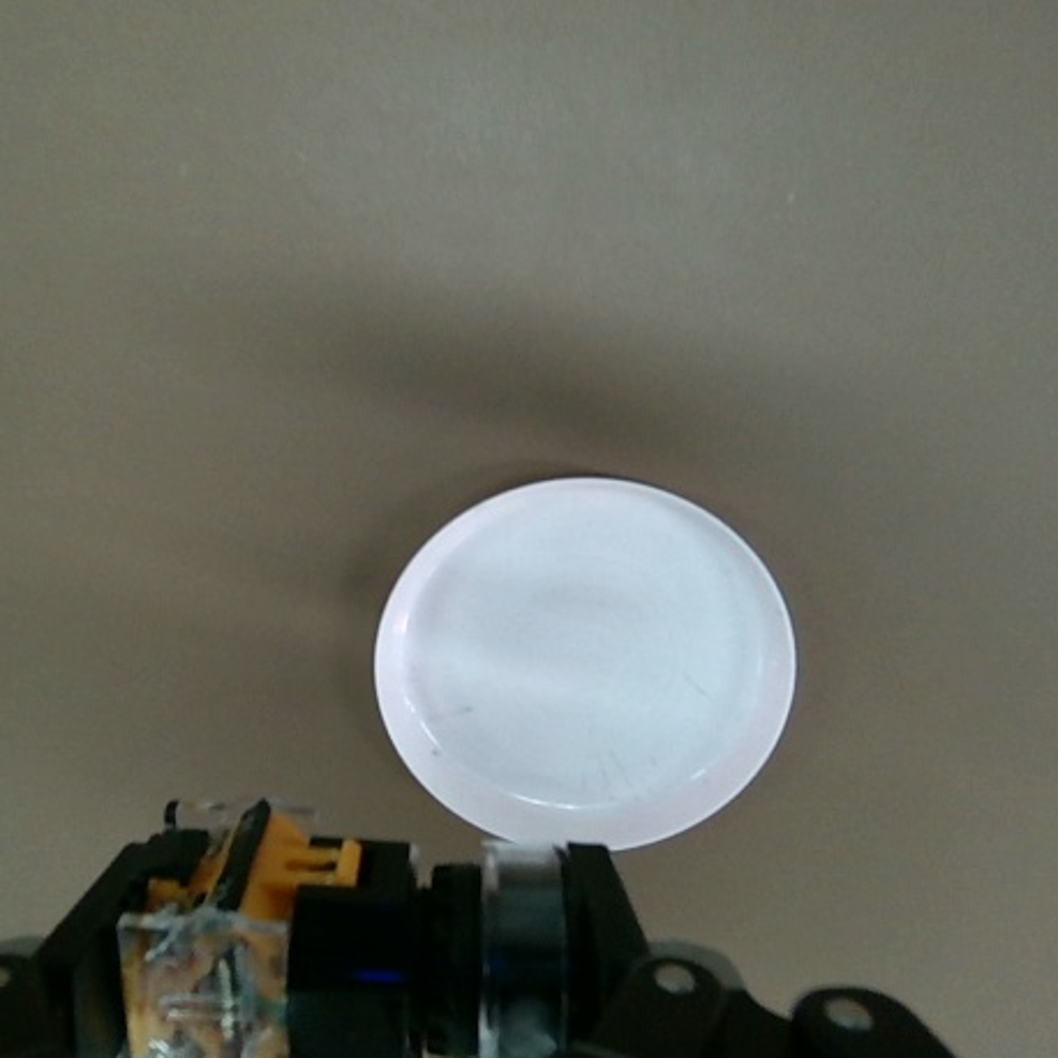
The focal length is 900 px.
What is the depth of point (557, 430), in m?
0.385
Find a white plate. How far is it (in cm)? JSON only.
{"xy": [587, 645], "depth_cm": 41.3}
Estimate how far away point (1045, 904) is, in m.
0.430
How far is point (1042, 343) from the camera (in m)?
0.353
